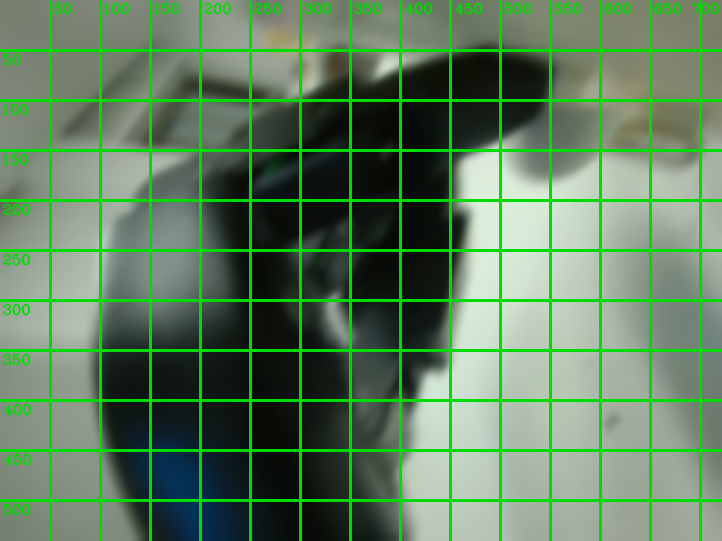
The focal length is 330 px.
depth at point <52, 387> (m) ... 1.7
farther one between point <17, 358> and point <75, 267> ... point <75, 267>
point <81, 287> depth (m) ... 2.1
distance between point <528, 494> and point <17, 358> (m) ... 2.5
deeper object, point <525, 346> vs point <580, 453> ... point <525, 346>
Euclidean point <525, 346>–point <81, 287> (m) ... 2.6
